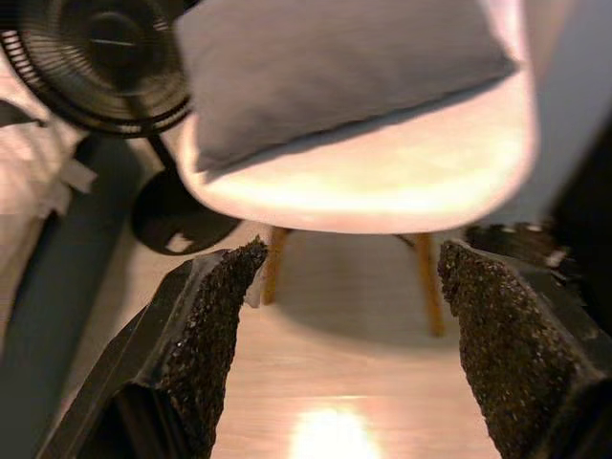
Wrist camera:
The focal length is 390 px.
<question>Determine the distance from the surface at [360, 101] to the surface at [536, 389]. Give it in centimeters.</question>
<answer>I'd say 44.8 centimeters.</answer>
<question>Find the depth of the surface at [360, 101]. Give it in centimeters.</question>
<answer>Roughly 47.6 centimeters from the viewpoint.</answer>
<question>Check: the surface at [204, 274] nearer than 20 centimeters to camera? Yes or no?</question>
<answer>Yes.</answer>
